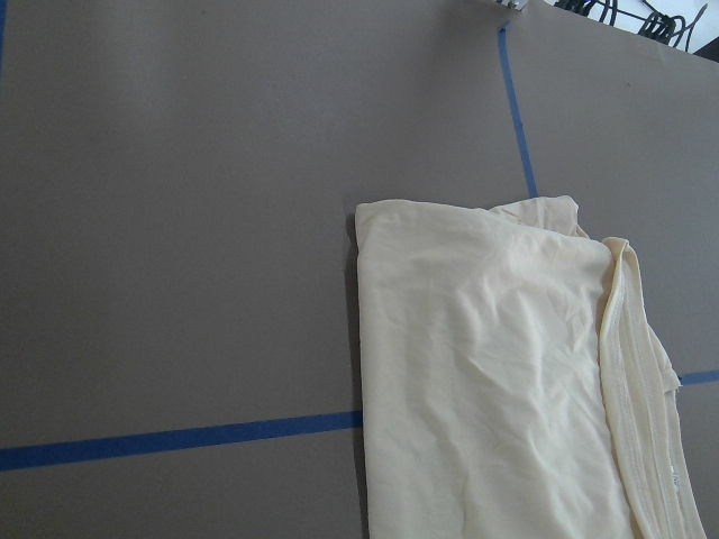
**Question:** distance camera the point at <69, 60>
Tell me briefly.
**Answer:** In camera coordinates, the point at <69, 60> has a depth of 0.311 metres.

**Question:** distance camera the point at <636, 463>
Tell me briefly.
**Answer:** In camera coordinates, the point at <636, 463> has a depth of 0.411 metres.

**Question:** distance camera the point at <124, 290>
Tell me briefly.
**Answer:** In camera coordinates, the point at <124, 290> has a depth of 0.287 metres.

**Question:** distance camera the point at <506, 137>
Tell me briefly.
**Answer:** In camera coordinates, the point at <506, 137> has a depth of 0.462 metres.

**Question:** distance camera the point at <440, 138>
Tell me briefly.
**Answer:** In camera coordinates, the point at <440, 138> has a depth of 0.427 metres.

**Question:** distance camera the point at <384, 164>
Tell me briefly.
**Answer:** In camera coordinates, the point at <384, 164> has a depth of 0.394 metres.

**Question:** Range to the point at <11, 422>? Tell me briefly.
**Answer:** The point at <11, 422> has a depth from the camera of 0.247 metres.

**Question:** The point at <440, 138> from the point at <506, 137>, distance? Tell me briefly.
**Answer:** The point at <440, 138> and the point at <506, 137> are 0.073 metres apart.

